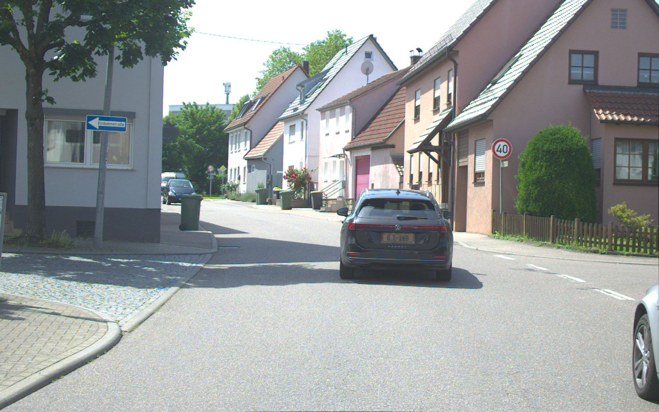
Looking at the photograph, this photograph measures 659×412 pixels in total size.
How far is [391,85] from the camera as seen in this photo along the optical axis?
204ft

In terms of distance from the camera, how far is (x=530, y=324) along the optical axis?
44.1ft

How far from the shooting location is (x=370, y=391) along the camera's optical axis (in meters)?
8.93

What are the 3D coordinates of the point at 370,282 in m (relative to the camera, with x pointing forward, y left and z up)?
(18.68, -0.68, -1.27)

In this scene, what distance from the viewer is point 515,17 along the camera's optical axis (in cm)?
3968

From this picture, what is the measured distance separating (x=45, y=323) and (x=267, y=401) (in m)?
4.55

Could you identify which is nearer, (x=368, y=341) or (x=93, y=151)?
(x=368, y=341)

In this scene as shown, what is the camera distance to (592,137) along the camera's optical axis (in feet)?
108

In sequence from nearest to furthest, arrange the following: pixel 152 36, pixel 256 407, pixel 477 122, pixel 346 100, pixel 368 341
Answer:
pixel 256 407 → pixel 368 341 → pixel 152 36 → pixel 477 122 → pixel 346 100

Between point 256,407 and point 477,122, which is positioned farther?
point 477,122

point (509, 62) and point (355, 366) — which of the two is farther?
point (509, 62)

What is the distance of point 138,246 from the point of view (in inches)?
953

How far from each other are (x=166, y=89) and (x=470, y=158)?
15901mm

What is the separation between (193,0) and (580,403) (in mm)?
14881

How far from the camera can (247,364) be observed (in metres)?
10.3

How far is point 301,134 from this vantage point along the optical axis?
7679 centimetres

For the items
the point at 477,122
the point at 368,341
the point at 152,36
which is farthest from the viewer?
the point at 477,122

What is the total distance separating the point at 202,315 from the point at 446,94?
31.1 metres

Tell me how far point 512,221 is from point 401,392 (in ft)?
81.8

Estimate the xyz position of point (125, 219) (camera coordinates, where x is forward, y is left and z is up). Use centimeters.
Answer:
(2549, 437, -38)

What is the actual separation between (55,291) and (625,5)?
77.5ft

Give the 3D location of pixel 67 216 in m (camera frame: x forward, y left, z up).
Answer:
(25.20, 5.57, -0.30)

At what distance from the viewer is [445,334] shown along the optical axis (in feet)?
40.6
